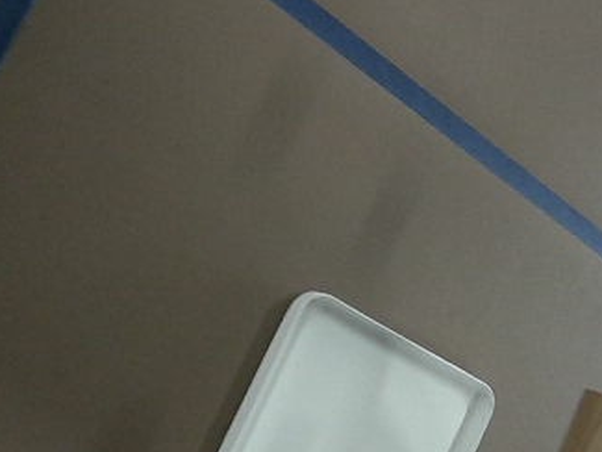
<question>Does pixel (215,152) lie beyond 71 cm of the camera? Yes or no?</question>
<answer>No.</answer>
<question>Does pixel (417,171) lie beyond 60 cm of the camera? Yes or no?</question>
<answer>No.</answer>
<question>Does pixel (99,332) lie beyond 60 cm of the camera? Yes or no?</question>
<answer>No.</answer>
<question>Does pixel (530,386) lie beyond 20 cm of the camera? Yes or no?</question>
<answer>Yes.</answer>
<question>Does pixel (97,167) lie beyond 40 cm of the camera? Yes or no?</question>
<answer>No.</answer>
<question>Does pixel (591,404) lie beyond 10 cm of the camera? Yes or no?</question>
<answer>Yes.</answer>
